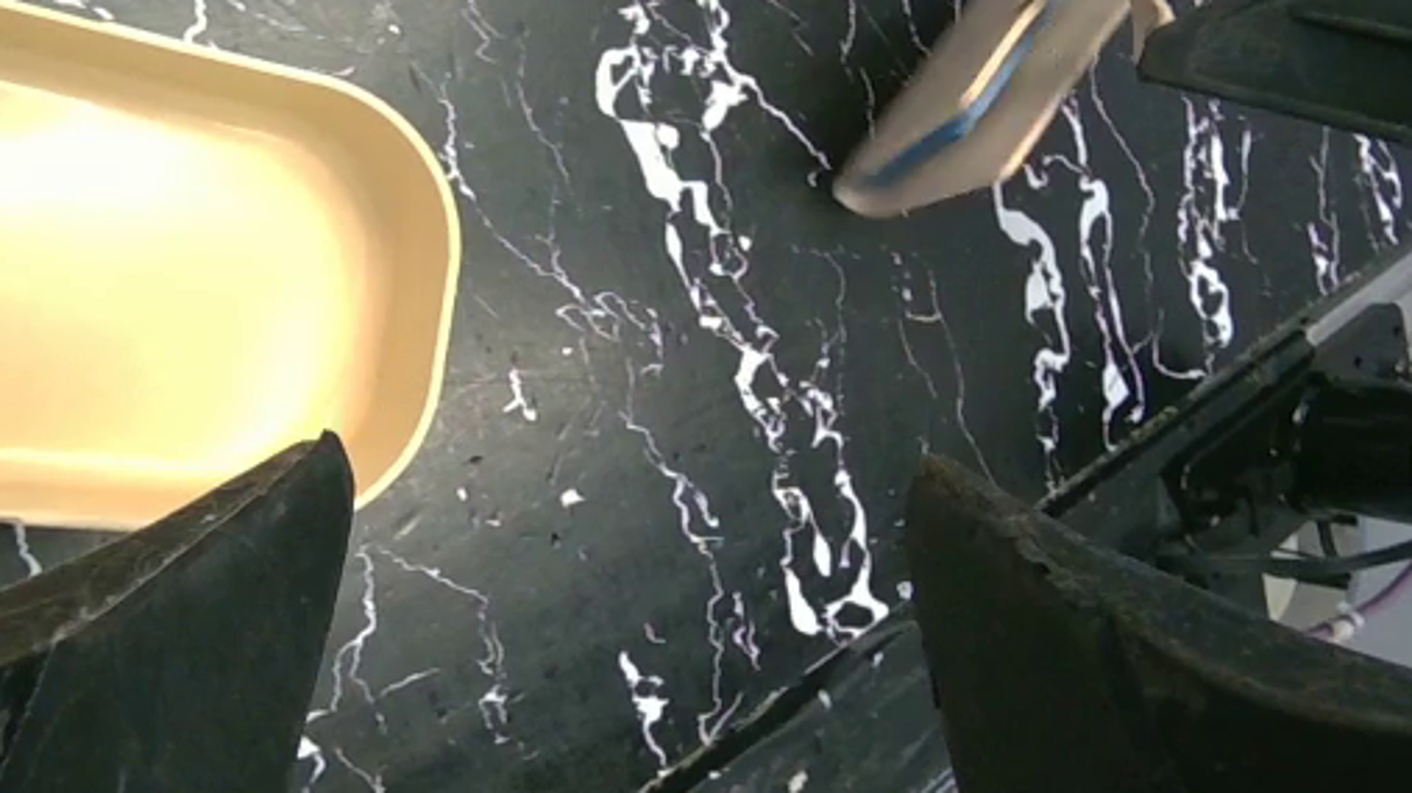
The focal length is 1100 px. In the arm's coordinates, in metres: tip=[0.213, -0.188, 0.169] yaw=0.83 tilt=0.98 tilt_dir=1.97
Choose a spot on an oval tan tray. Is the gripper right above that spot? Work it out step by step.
Oval tan tray: pixel (107, 262)
Going straight down, the gripper lands at: (316, 392)
Gap right in the image ~ -0.048 m
Gap up in the image ~ 0.032 m
Image right, in the arm's axes = (cos(yaw), sin(yaw)) = (cos(0.83), sin(0.83)) = (0.675, 0.738)
Image up, in the arm's axes = (-sin(yaw), cos(yaw)) = (-0.738, 0.675)
Move = gap right * image right + gap up * image up = -0.048 * (0.675, 0.738) + 0.032 * (-0.738, 0.675) = (-0.056, -0.014) m
New position = tip + move = (0.213, -0.188) + (-0.056, -0.014) = (0.157, -0.202) m
Length of the move = sqrt((-0.056)**2 + (-0.014)**2) = 0.058 m
Lined up (within 0.02 m)? 0.058 >= 0.02, so no
